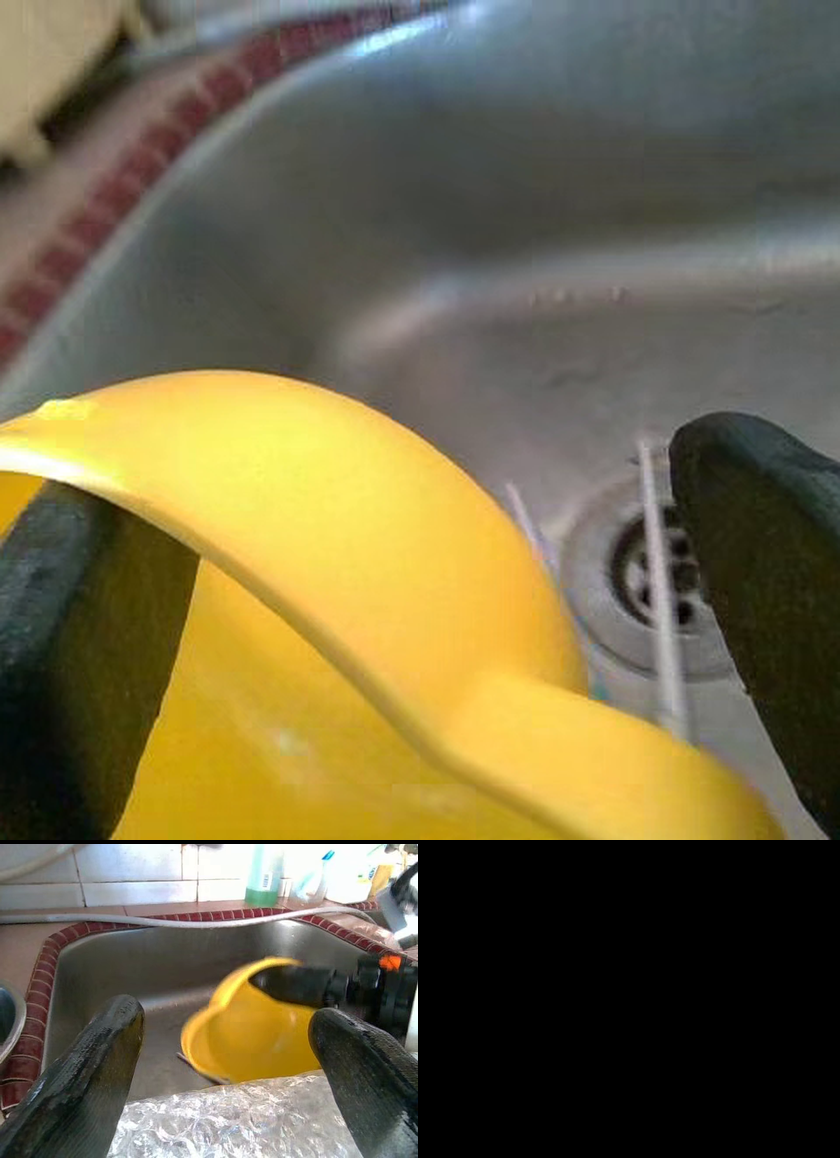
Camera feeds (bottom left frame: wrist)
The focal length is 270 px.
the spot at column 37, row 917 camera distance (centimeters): 34.8
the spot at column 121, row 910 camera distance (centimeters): 42.3
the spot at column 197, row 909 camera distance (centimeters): 45.3
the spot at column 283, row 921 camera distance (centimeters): 46.5
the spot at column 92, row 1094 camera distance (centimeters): 6.1
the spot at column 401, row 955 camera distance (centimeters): 35.3
